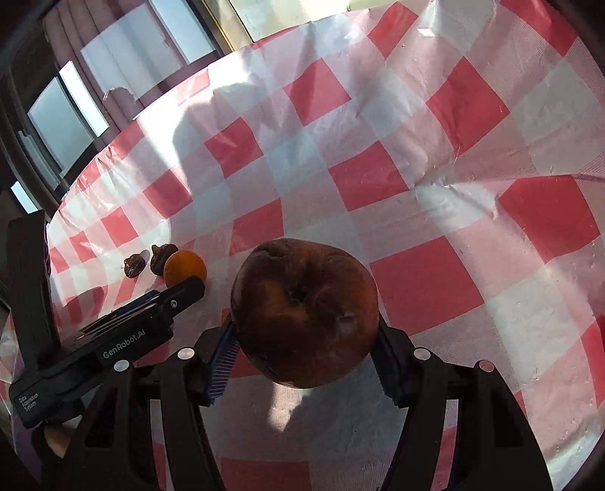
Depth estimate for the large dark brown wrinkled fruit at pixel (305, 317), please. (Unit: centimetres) Close to 7.7 centimetres.
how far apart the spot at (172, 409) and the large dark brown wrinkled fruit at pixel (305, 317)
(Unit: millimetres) Somewhere around 53 millimetres.
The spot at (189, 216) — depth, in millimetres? It's 274 millimetres away.
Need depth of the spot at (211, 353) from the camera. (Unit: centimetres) About 7.6 centimetres from the camera.
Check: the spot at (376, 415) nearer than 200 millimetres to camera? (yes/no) Yes
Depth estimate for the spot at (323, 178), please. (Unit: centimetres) I'd say 21.2 centimetres.
